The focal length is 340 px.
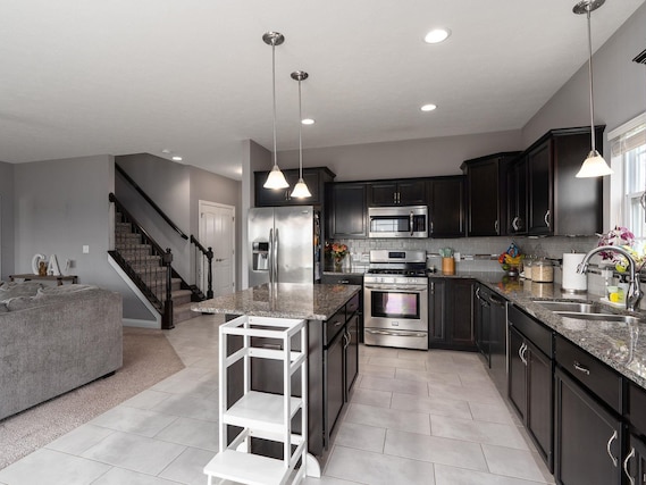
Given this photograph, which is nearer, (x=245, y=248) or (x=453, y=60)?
(x=453, y=60)

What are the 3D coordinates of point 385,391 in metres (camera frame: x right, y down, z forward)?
(0.56, 1.34, 3.06)

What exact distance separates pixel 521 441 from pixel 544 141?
2.24 meters

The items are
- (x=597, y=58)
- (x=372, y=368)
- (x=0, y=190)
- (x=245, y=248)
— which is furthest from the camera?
(x=0, y=190)

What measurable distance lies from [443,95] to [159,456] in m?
3.76

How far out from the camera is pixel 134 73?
8.89 ft

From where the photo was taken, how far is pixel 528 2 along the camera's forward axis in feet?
6.72

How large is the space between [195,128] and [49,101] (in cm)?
145

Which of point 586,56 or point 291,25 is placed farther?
point 586,56

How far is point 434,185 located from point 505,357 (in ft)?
7.66

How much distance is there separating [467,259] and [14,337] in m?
4.82

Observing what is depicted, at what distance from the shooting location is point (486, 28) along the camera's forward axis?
2.28 meters

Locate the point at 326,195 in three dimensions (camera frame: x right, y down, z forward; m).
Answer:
(0.04, -0.64, 4.66)

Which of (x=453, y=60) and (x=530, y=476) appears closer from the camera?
(x=530, y=476)

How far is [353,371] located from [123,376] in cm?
232

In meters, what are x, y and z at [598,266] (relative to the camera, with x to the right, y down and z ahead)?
(2.09, 0.18, 2.66)

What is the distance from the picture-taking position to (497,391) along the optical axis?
10.2 feet

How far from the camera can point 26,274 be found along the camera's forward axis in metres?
5.50

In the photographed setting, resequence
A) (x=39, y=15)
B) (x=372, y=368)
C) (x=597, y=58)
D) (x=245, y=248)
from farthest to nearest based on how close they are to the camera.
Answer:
1. (x=245, y=248)
2. (x=372, y=368)
3. (x=597, y=58)
4. (x=39, y=15)

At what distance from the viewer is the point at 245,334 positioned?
1.74 metres

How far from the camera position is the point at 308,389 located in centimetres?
203

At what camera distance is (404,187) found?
4.49 m

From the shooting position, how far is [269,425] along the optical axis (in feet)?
5.56
